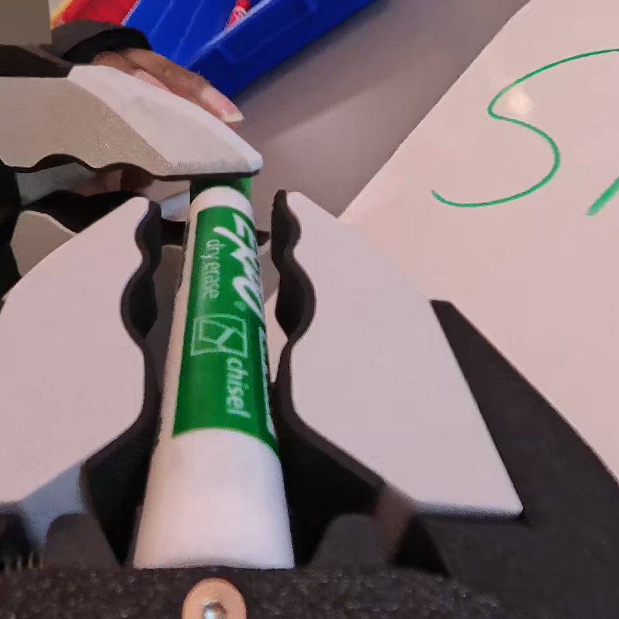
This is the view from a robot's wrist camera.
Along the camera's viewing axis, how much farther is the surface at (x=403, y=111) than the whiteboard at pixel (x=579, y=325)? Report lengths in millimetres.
About 111 millimetres.
